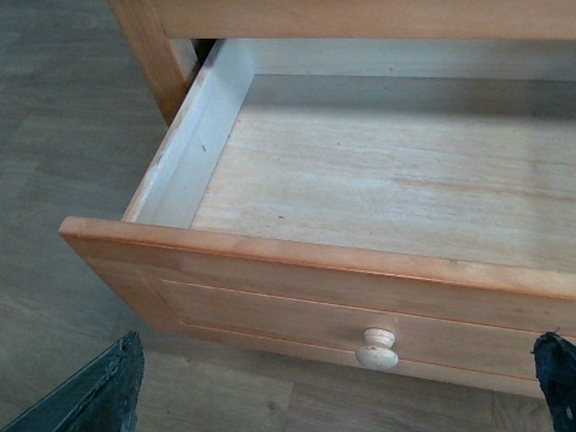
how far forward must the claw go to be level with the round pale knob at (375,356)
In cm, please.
12.4 centimetres
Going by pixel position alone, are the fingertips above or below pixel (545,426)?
Above
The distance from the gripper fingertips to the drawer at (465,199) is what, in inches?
12.0 inches
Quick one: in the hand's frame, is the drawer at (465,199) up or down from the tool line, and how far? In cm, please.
Down by 9.2 centimetres
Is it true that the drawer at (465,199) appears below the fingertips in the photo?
No
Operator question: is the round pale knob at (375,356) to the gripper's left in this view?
No
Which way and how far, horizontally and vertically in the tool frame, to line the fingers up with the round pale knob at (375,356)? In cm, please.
Right by 3.9 centimetres, down by 12.4 centimetres
